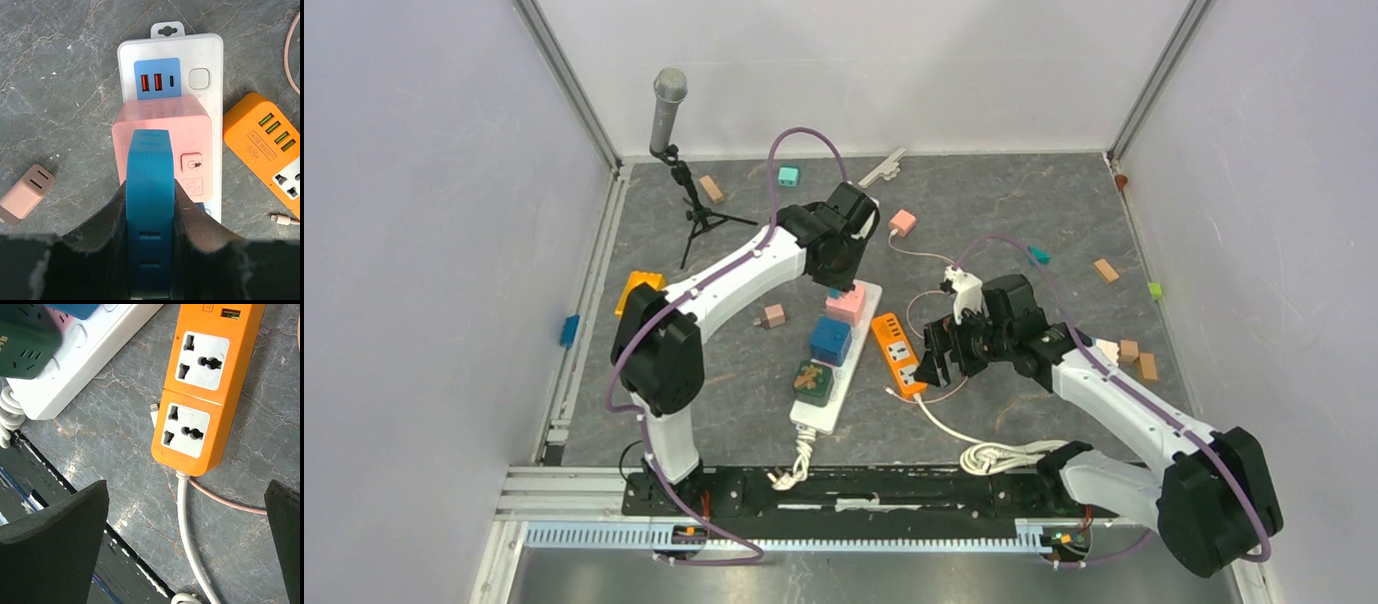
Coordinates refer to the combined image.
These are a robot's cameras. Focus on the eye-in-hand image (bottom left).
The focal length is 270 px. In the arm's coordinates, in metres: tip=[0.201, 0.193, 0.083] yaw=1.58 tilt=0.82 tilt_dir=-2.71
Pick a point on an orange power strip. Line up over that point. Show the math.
Orange power strip: at (201, 385)
Spot straight below the gripper: (221, 464)
Gap right in the picture ≈ -0.010 m
Gap up in the picture ≈ 0.058 m
Picture right, in the arm's axes = (cos(yaw), sin(yaw)) = (cos(1.58), sin(1.58)) = (-0.009, 1.000)
Picture up, in the arm's axes = (-sin(yaw), cos(yaw)) = (-1.000, -0.009)
Move = gap right · picture right + gap up · picture up = -0.010 · (-0.009, 1.000) + 0.058 · (-1.000, -0.009) = (-0.058, -0.011) m
Goal = tip + move = (0.201, 0.193) + (-0.058, -0.011) = (0.143, 0.182) m
Distance to move = √((-0.058)² + (-0.011)²) = 0.059 m
Lined up to begin with (within 0.02 m)? 0.059 ≥ 0.02, so no
